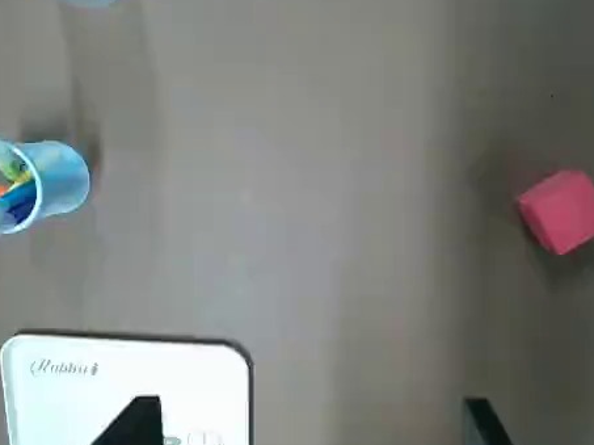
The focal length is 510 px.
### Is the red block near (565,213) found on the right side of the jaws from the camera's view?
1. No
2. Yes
2.

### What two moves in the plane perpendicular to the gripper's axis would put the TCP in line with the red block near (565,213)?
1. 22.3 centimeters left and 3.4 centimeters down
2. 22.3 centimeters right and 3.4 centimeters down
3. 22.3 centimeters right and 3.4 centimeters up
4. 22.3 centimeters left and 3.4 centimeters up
3.

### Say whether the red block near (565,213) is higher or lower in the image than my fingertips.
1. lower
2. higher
2.

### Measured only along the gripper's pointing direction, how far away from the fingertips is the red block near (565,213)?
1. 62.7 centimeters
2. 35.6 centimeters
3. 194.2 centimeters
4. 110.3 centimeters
2.

